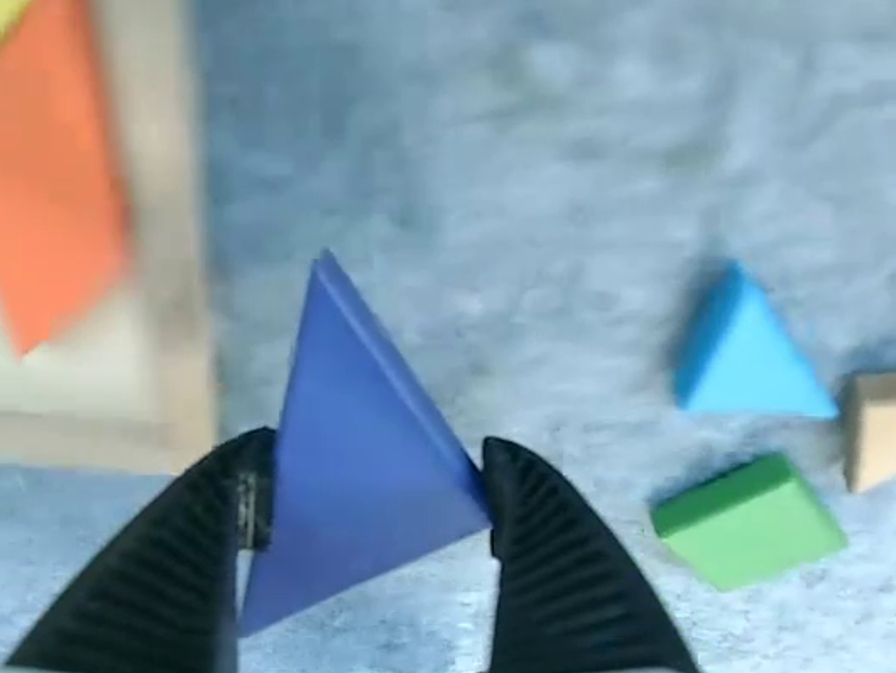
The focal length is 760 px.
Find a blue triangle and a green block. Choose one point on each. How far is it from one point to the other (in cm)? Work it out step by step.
Blue triangle: at (379, 486), depth ~ 11.6 cm
Green block: at (754, 523), depth ~ 18.1 cm
Difference in the image plane ~ 9.0 cm
Depth difference = 18.1 - 11.6 = 6.5 cm
Distance = sqrt(difference in the image plane**2 + depth difference**2) = sqrt(9.0**2 + 6.5**2) = 11.1 cm
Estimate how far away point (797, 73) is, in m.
0.116
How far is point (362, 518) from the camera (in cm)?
11.9
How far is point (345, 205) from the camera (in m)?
0.132
